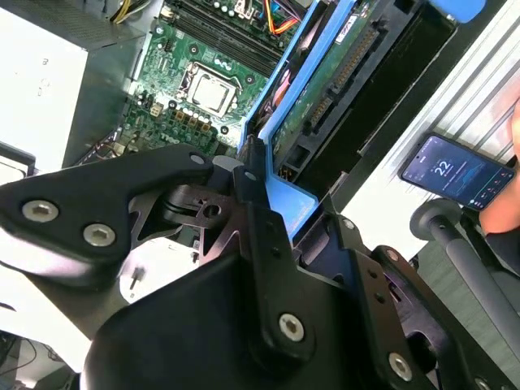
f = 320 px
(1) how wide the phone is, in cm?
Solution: Around 8.1 centimetres, I'd say.
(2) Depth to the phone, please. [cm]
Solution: The phone sits about 46.1 centimetres away.
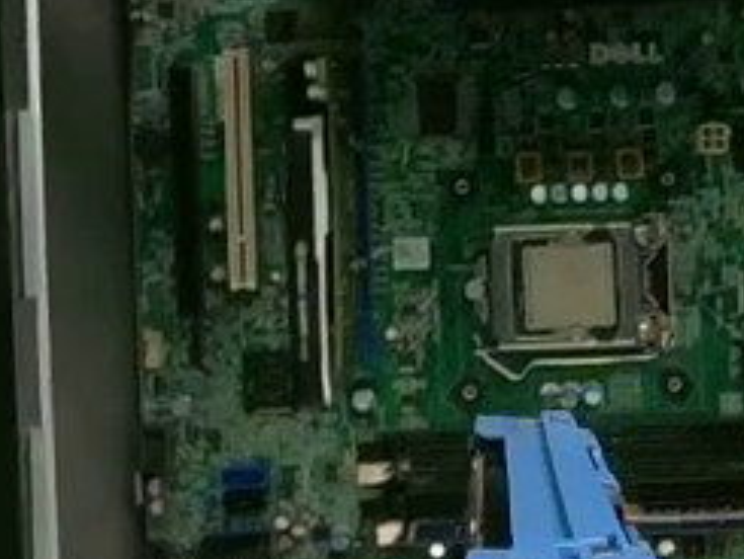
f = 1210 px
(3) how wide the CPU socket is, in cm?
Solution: Around 4.7 centimetres, I'd say.
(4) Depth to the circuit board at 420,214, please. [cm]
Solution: The circuit board at 420,214 sits about 43.7 centimetres away.
